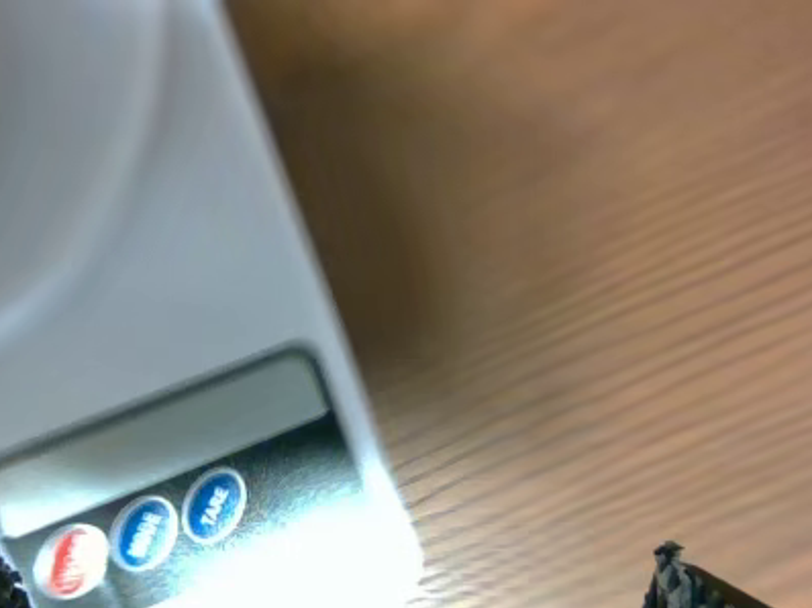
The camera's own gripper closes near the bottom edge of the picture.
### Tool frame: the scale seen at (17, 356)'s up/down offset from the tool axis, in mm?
23 mm up.

